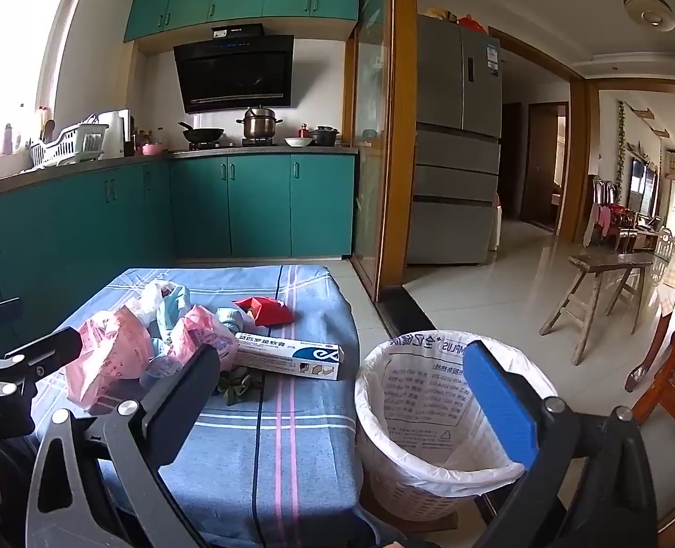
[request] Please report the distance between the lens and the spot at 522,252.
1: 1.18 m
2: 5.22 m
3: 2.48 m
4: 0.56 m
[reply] 3
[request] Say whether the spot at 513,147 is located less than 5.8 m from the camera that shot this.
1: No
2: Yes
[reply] 2
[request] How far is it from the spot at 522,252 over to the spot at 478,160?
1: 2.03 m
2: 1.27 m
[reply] 2
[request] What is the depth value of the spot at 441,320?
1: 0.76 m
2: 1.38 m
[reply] 2
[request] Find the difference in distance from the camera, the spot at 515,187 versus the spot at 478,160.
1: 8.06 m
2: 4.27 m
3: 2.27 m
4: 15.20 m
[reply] 3
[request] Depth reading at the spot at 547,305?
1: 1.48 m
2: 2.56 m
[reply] 1
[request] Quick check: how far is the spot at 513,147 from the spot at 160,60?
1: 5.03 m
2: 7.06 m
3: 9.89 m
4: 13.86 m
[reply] 1
